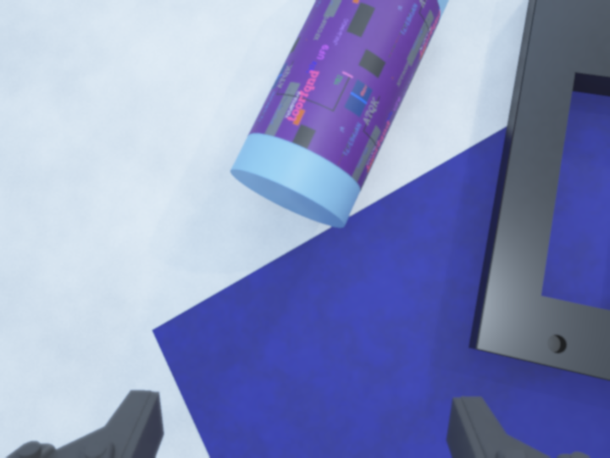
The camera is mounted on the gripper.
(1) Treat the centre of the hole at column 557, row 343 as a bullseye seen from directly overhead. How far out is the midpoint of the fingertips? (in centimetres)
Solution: 8.8
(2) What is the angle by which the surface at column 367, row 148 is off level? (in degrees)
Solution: 63
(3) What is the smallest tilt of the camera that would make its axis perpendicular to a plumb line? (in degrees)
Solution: 76
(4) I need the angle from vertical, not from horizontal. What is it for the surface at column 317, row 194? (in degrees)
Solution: 53
